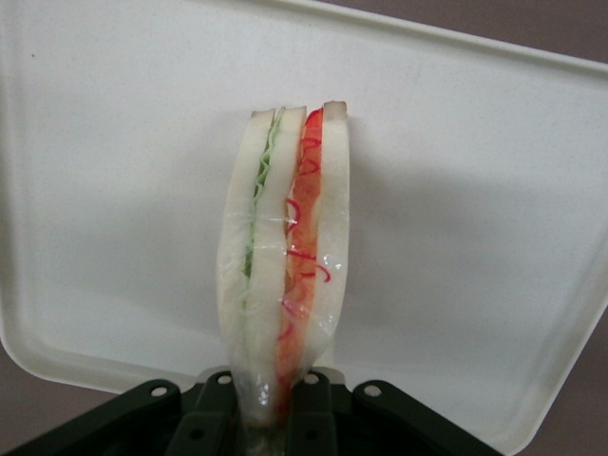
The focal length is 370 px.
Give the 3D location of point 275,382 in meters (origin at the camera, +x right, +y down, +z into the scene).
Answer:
(-0.010, 0.047, 0.116)

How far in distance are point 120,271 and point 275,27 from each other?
17.8 centimetres

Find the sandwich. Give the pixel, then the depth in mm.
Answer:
(284, 275), 126 mm

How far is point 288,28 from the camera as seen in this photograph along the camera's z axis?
0.19m

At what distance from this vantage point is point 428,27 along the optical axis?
18.4cm

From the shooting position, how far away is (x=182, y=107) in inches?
8.11

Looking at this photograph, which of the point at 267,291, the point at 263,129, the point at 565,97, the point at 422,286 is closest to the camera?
the point at 267,291

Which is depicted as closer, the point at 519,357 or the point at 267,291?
the point at 267,291

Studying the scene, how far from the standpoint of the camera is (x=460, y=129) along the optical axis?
20.2cm

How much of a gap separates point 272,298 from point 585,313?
0.22 m

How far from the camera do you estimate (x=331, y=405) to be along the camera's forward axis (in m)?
0.10

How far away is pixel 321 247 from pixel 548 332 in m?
0.20

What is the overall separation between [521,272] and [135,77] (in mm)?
254

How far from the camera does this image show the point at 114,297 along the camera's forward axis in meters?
0.25

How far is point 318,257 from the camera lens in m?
0.13

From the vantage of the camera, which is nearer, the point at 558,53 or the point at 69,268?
the point at 558,53

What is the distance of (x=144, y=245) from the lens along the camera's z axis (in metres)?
0.24

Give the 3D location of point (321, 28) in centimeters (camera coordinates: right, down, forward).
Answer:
(0.8, -10.5, 18.9)
